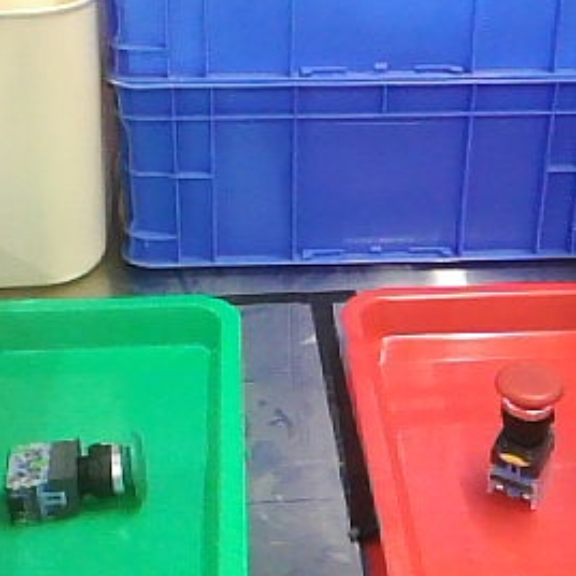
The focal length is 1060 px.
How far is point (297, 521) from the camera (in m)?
0.617
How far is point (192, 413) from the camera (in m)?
0.701
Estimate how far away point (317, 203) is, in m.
0.853
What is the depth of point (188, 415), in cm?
70.0
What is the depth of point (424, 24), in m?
0.794
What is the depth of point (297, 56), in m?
0.799
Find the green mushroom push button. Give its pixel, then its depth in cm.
(41, 478), 60.7 cm
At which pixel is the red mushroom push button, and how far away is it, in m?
(527, 392), 0.597 m
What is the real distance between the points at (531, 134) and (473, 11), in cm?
11.1
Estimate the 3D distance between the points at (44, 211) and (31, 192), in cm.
2.0
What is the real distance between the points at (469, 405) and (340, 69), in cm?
26.8
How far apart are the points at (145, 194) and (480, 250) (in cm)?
27.8
